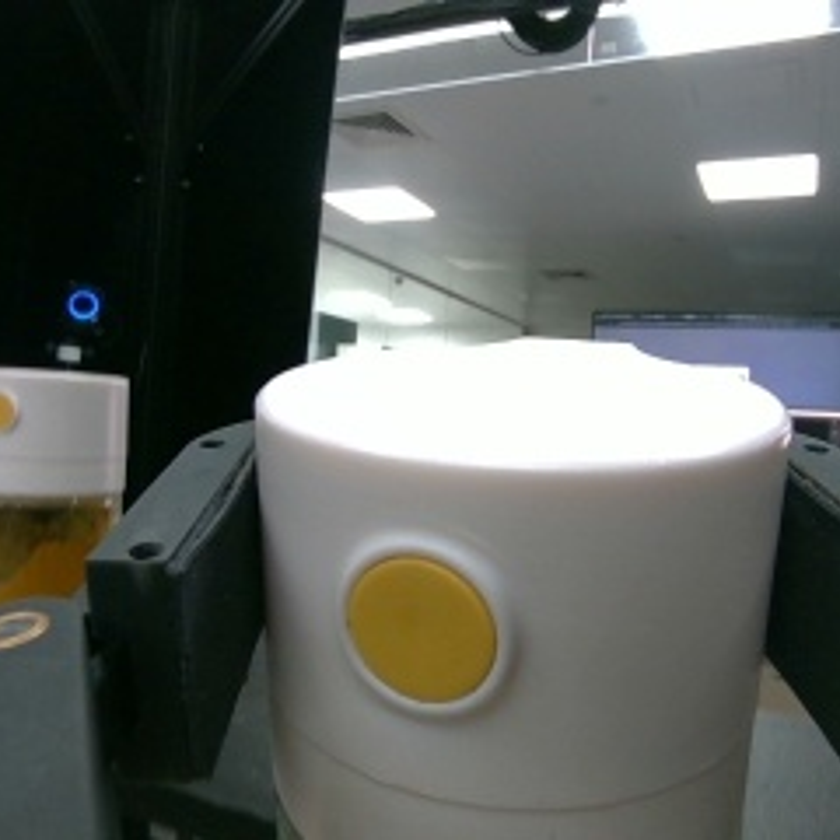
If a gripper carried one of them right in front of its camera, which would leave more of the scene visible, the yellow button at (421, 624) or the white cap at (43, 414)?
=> The yellow button
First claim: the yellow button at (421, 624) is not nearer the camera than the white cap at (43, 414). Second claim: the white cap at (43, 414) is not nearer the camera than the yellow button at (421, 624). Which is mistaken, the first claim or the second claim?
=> The first claim
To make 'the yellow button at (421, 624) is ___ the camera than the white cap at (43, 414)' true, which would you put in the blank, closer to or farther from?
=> Closer to
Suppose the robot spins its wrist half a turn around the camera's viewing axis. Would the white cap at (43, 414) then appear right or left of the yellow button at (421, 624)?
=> Right
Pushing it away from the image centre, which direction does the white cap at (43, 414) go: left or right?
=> Left
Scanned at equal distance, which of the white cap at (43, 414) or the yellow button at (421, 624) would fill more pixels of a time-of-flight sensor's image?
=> The white cap
